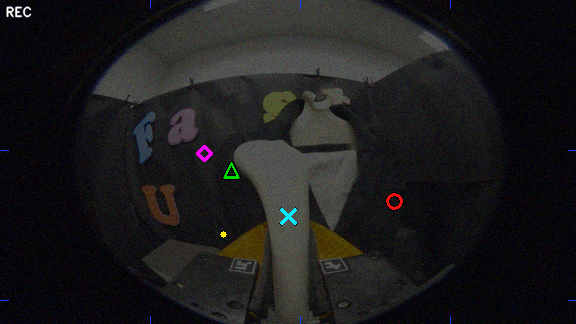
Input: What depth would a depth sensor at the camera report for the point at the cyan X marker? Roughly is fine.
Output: About 112 mm
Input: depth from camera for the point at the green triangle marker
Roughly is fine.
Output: About 221 mm
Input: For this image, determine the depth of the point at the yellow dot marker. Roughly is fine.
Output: About 202 mm
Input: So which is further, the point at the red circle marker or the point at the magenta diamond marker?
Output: The point at the magenta diamond marker
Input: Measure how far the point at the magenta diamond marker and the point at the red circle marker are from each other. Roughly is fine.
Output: About 730 mm
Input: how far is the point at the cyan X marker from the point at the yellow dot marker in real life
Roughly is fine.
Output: About 173 mm
